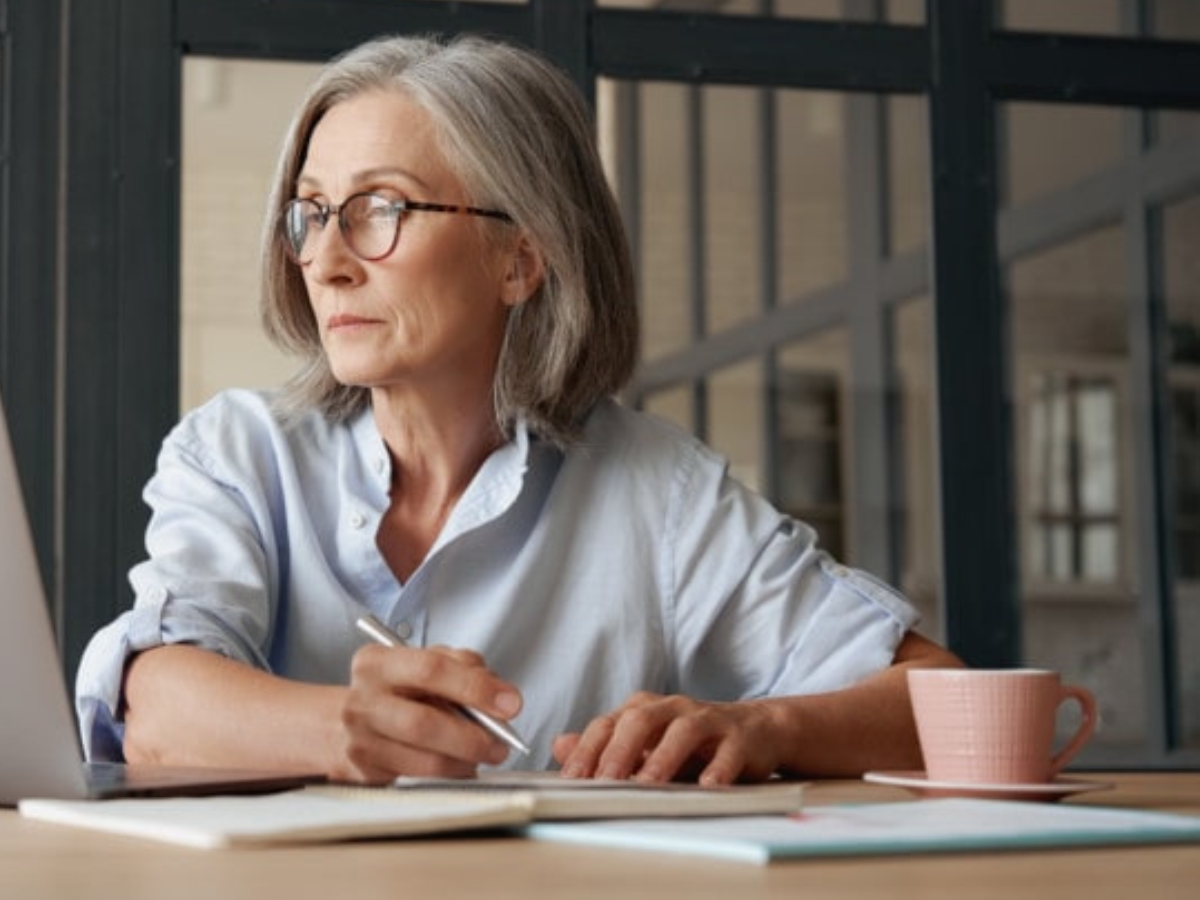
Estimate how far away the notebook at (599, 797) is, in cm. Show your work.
Edge pixels: (398, 789), (805, 789)
Physical span ≈ 21.1 cm
Span in the image = 805 - 398 = 407 px
Focal length ≈ 2040 px
Distance from the camera = focal length · physical span / span in the image = 2040 · 21.1 / 407 = 105.8 cm
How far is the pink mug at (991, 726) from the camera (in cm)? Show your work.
Edge pixels: (914, 719), (1098, 719)
Physical span ≈ 12.0 cm
Span in the image = 1098 - 914 = 184 px
Distance from the camera = focal length · physical span / span in the image = 2040 · 12.0 / 184 = 133.0 cm
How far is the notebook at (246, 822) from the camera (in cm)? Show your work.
Edge pixels: (30, 819), (534, 796)
Physical span ≈ 23.8 cm
Span in the image = √((534 - 30)² + (819 - 796)²) = 505 px
Distance from the camera = focal length · physical span / span in the image = 2040 · 23.8 / 505 = 96.1 cm
